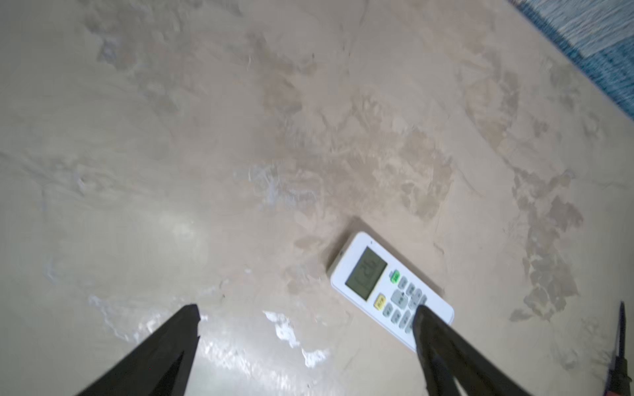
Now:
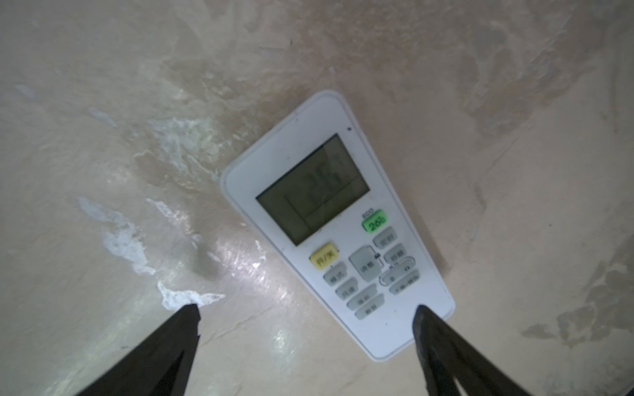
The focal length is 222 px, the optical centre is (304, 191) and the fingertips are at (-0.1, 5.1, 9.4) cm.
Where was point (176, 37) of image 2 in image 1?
[297, 230]
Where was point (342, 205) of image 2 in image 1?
[379, 274]
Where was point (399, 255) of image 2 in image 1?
[412, 290]
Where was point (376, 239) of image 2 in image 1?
[399, 285]
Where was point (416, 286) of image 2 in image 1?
[427, 303]
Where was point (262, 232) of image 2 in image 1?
[351, 299]
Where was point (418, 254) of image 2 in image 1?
[422, 286]
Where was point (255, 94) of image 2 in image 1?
[329, 240]
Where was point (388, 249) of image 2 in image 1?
[406, 288]
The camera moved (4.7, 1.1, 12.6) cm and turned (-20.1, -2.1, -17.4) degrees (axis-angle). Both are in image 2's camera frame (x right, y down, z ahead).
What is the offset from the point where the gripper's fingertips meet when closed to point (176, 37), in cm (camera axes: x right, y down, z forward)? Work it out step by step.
In image 1: (297, 230)
Lens distortion: small
Corrected for the turn = (297, 230) rotated by (20.1, 2.1, 17.4) degrees = (306, 150)
Shift in x = 306 - 176 = 130 px
Pixels from centre = 306 - 304 = 2 px
Depth = (focal length * move right - pixels from centre * move ahead) / shift = (222 * 4.7 - 2 * 12.6) / 130 = (1043.4 - 25.2) / 130 = 1018.2 / 130 = 7.8 cm
Right of the camera ~ -4.5 cm
Down from the camera ~ -5.1 cm
Offset = (right, down, depth) - fingertips = (-4.5, -5.1, 7.8) - (-0.1, 5.1, 9.4) = (-4.4, -10.2, -1.6) cm
Would the fingertips close on that exact spot? no
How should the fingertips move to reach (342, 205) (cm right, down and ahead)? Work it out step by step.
In image 1: (379, 274)
Lens distortion: small, but non-square pixels can throw off triangulation
Depth ~ 10.1 cm
Right of the camera = (x - centre x) * depth / focal length = (342 - 304) * 10.1 / 222 = 1.7 cm
Down from the camera = (y - centre y) * depth / focal length = (205 - 191) * 10.1 / 222 = 0.6 cm
Offset = (right, down, depth) - fingertips = (1.7, 0.6, 10.1) - (-0.1, 5.1, 9.4) = (1.8, -4.5, 0.7) cm
Would the fingertips close on that exact spot? no
